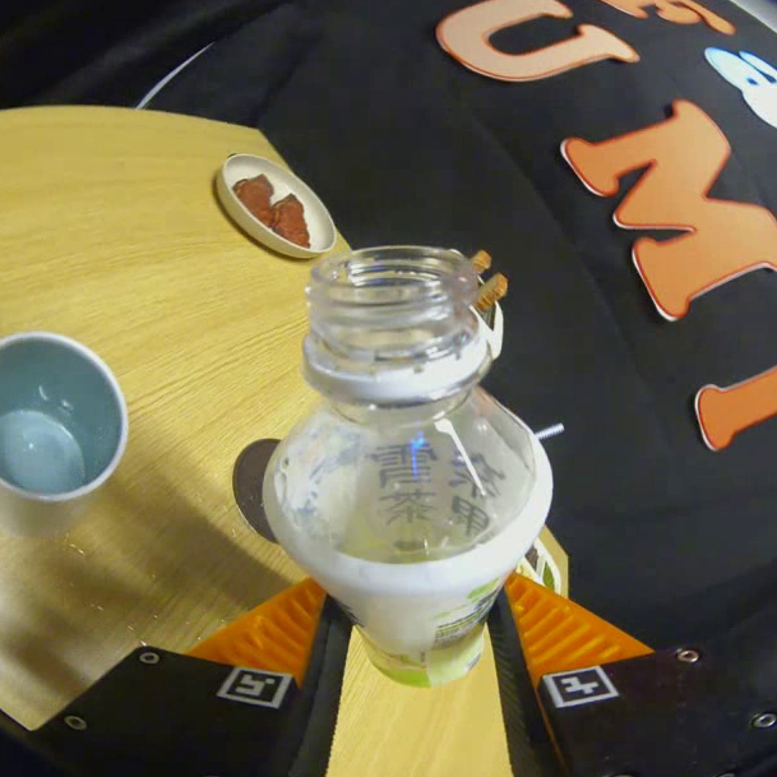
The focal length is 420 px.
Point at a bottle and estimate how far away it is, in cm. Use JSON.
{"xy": [411, 486], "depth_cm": 7.7}
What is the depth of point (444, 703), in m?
0.298
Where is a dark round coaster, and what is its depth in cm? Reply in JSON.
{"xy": [253, 486], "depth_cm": 27.6}
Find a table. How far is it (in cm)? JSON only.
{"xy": [105, 244], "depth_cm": 25.1}
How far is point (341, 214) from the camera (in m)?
0.631
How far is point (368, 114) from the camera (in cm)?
54.1
